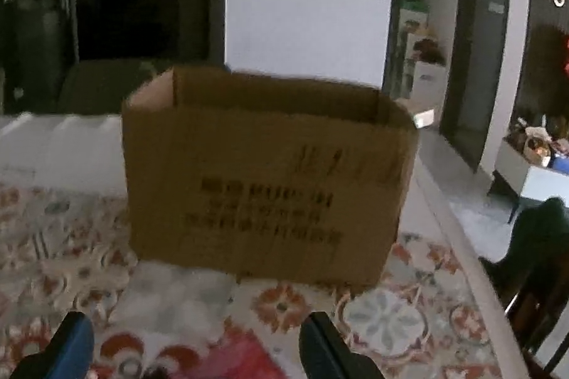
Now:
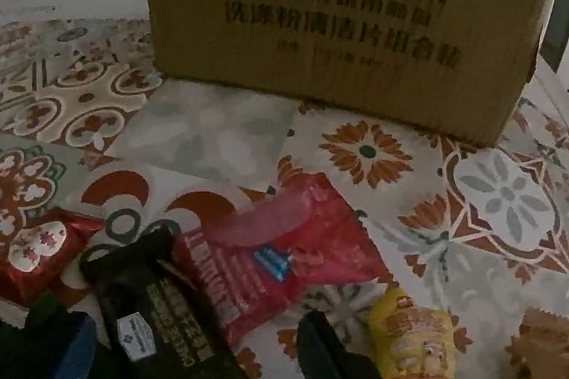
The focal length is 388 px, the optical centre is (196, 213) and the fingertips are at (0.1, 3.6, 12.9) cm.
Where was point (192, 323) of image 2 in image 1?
out of view
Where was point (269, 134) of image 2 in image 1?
[216, 302]
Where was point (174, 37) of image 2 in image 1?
[147, 234]
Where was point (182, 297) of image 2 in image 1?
out of view
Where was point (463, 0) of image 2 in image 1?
[343, 202]
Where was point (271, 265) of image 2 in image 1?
out of view
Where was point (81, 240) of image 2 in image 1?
out of view
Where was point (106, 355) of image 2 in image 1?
out of view
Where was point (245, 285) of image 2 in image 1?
out of view
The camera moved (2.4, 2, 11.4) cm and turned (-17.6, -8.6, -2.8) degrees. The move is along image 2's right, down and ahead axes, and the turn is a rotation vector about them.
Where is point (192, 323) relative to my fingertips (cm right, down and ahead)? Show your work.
In image 1: out of view, so can't triangulate
Depth by eye ~ 12.0 cm
Right of the camera = (x - centre x) * depth / focal length = (192 - 196) * 12.0 / 388 = -0.1 cm
Down from the camera = (y - centre y) * depth / focal length = (323 - 213) * 12.0 / 388 = 3.4 cm
Offset = (right, down, depth) - fingertips = (-0.1, 3.4, 12.0) - (0.1, 3.6, 12.9) = (-0.2, -0.2, -0.9) cm
Would closing now pinch that exact spot? yes
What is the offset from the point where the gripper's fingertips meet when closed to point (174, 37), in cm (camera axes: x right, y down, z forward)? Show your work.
In image 1: (147, 234)
Lens distortion: too large to triangulate
Depth by eye ~ 22.5 cm
Right of the camera ~ -1.4 cm
Down from the camera ~ -11.0 cm
Offset = (right, down, depth) - fingertips = (-1.4, -11.0, 22.5) - (0.1, 3.6, 12.9) = (-1.5, -14.6, 9.6) cm
Would closing now pinch that exact spot? no
